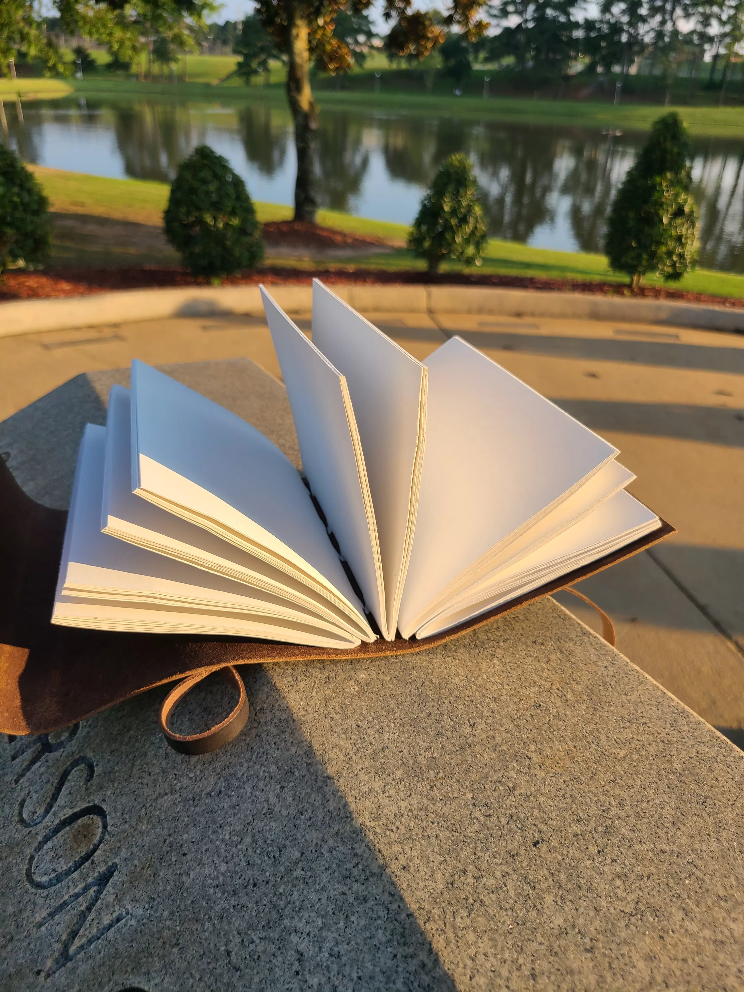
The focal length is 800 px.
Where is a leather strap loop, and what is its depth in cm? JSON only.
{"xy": [214, 731], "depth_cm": 32.0}
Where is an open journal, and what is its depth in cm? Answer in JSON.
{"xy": [360, 504], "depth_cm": 32.0}
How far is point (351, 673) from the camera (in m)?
0.351
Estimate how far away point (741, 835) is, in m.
0.308
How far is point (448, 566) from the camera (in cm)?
33.7
